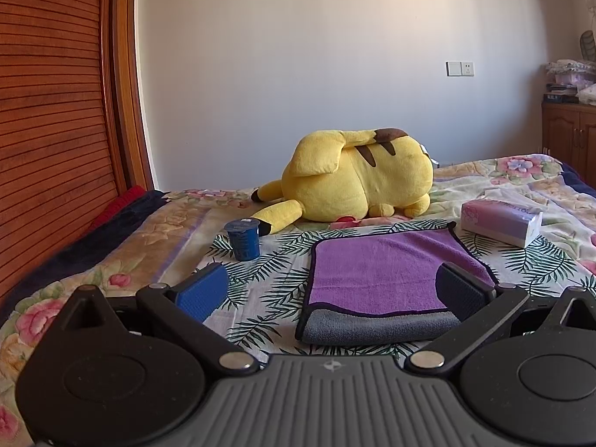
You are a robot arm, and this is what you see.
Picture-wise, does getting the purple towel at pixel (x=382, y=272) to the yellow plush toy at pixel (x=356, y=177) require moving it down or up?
up

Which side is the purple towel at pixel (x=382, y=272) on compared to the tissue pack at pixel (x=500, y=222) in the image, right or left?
left

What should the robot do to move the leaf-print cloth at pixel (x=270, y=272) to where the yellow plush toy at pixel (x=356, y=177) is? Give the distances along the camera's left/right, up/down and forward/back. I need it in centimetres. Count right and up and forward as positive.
+16.3, +17.3, +24.7

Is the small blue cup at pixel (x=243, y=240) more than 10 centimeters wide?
no

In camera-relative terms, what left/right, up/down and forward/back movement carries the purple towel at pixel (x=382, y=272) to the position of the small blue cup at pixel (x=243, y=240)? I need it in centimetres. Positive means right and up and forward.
-24.1, +4.1, +6.6

